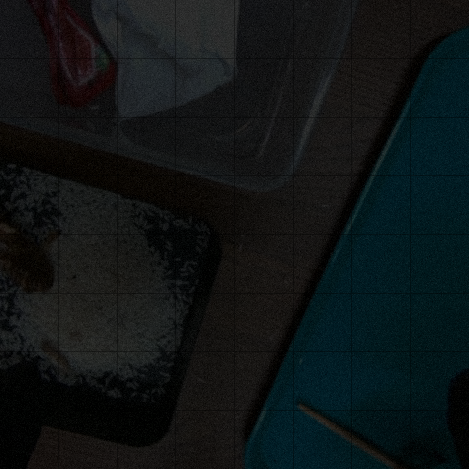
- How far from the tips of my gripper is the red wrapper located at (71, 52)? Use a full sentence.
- The straight-line distance between the gripper tips and the red wrapper located at (71, 52) is 25.9cm.
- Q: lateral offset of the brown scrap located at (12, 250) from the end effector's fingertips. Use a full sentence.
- The lateral shift required before the jaws line up with the brown scrap located at (12, 250) is 17.1cm to the left.
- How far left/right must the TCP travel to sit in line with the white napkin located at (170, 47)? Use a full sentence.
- The side offset from the fingertips to the white napkin located at (170, 47) works out to 5.0cm to the left.
